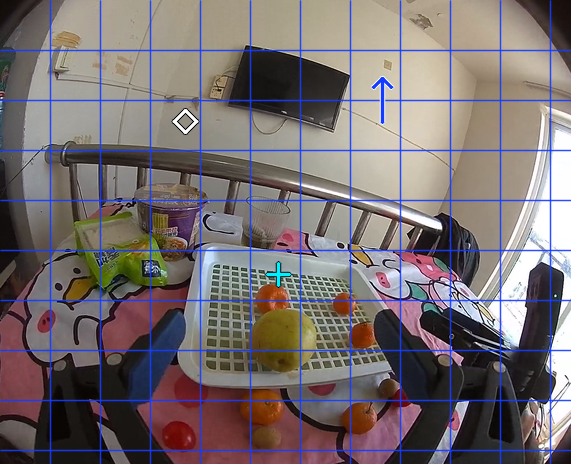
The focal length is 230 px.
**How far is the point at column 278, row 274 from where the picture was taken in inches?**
15.7 in

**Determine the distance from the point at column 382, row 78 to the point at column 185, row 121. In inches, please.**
60.4 in

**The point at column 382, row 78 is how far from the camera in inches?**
54.0 in

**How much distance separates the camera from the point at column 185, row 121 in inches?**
53.9 in

